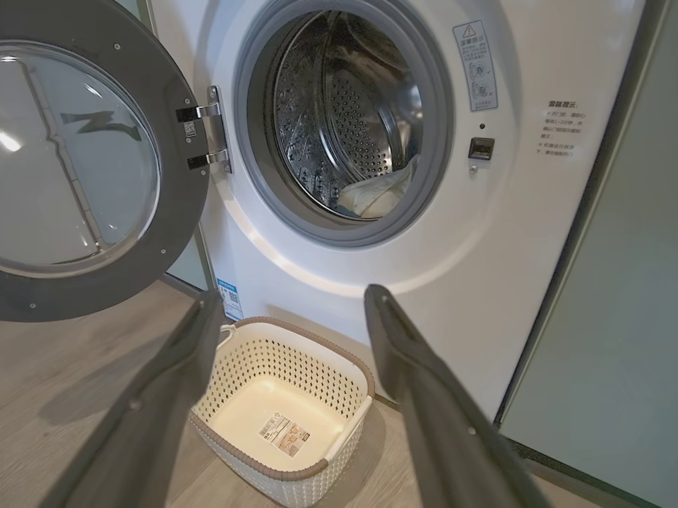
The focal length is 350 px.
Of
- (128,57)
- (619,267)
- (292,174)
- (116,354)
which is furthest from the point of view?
(116,354)

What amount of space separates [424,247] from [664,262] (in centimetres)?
22.5

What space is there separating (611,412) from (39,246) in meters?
0.757

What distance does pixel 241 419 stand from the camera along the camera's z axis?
2.044ft

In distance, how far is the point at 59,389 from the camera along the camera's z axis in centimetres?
68.6

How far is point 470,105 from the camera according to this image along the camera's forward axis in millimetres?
363

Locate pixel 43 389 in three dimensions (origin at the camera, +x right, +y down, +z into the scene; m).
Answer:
(-0.668, 0.311, 0.687)

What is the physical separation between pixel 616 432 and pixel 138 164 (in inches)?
28.32

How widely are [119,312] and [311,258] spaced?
0.683 m

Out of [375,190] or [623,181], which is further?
[375,190]

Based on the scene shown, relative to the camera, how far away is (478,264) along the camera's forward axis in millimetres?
424

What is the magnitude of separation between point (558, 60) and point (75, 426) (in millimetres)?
921

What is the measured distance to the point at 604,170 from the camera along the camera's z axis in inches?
12.65

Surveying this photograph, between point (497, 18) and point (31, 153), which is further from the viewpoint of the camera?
point (31, 153)

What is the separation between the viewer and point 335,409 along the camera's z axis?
0.633m

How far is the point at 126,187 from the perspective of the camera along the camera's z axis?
0.484 m

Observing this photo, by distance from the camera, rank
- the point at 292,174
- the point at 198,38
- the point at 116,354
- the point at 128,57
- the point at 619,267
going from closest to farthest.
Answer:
the point at 619,267
the point at 128,57
the point at 198,38
the point at 292,174
the point at 116,354

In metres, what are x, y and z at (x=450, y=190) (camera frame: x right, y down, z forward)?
(0.126, -0.073, 0.417)

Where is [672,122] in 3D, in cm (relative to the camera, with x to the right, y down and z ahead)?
(25.5, -10.1, 28.4)

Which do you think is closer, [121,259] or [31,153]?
[31,153]

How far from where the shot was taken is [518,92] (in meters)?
0.326

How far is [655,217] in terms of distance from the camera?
1.046 ft

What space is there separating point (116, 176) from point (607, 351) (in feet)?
2.151
